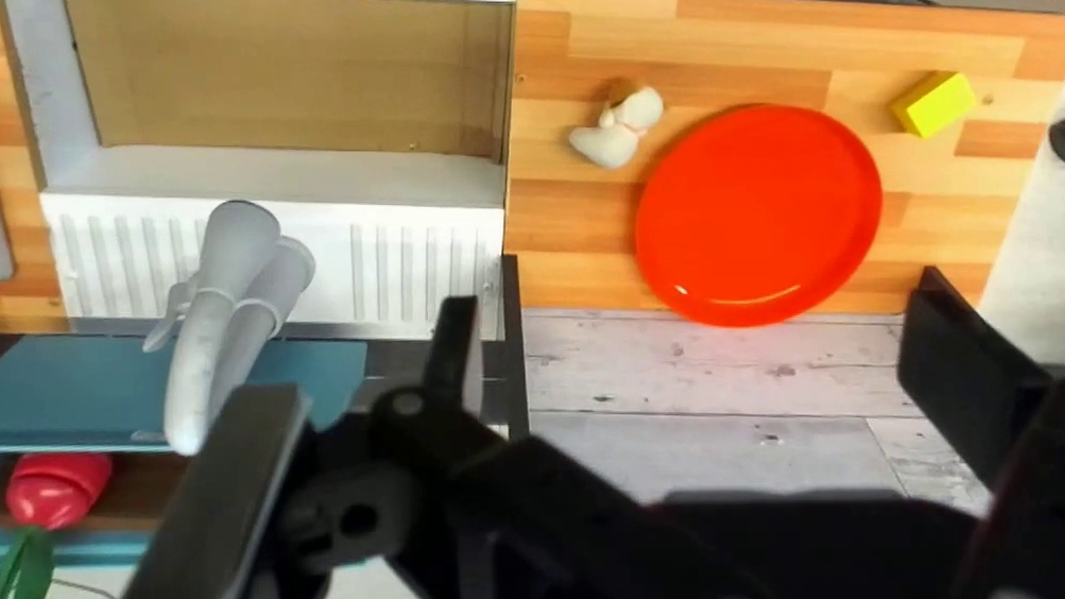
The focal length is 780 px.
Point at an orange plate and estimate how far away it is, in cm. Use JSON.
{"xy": [758, 214], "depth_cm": 59.1}
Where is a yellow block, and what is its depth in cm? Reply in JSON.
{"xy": [934, 104], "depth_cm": 55.0}
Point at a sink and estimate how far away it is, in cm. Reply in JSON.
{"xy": [297, 171], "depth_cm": 62.1}
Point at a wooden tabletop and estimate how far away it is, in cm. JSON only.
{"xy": [1009, 54], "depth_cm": 55.5}
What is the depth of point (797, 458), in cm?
54.3
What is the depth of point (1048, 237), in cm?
126.5
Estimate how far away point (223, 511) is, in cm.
9.1
